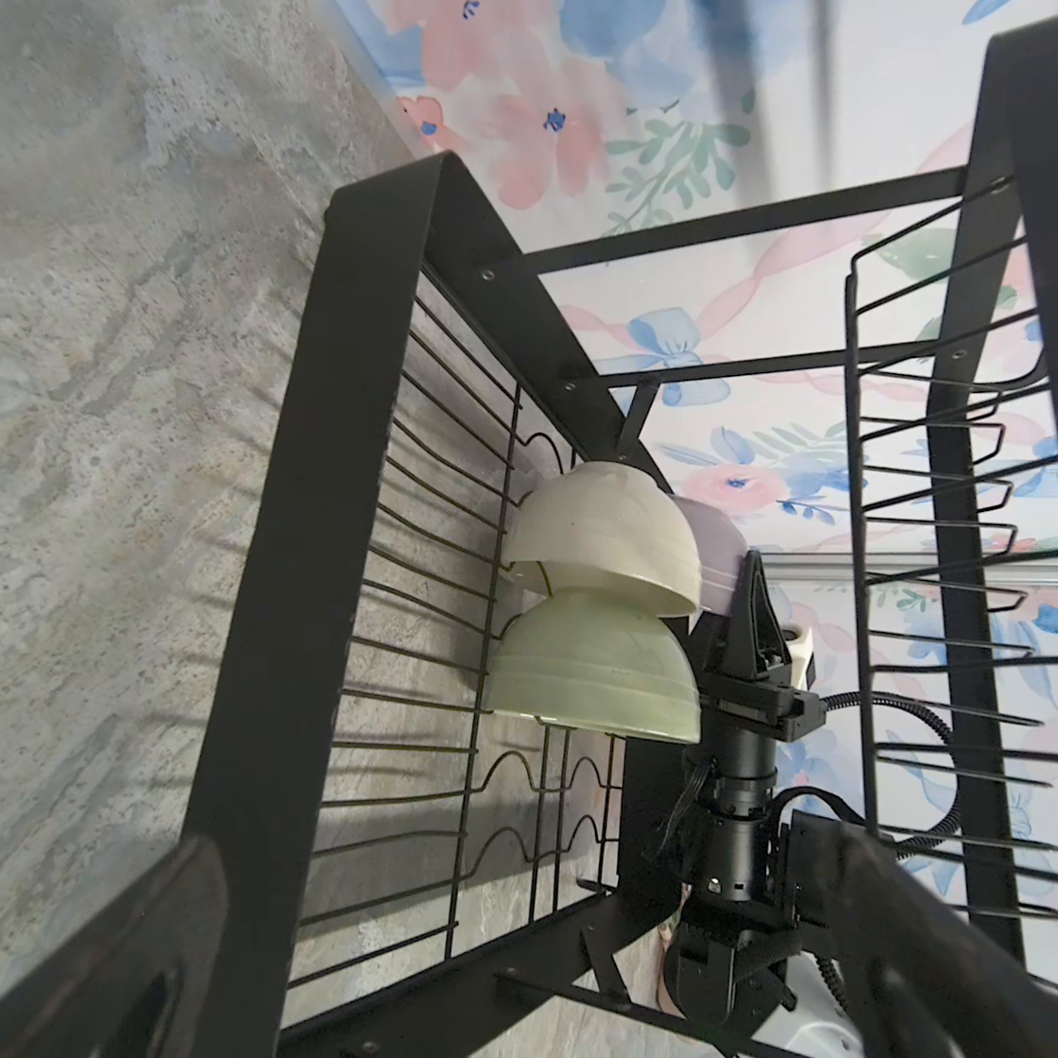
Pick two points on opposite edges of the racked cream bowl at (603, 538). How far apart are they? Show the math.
Actual size ≈ 9.5 cm
Opposite edges: (515, 516), (699, 551)
Apparent size = √((699 - 515)² + (551 - 516)²) = 187 px
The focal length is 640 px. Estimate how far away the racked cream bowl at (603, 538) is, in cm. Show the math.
Distance from the camera = focal length · actual size / apparent size = 640 · 9.5 / 187 = 32.5 cm
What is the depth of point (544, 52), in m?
0.31
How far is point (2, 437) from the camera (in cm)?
15.8
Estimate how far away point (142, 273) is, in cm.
19.1
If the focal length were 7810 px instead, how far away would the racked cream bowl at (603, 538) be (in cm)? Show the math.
Distance from the camera = focal length · actual size / apparent size = 7810 · 9.5 / 187 = 396.8 cm
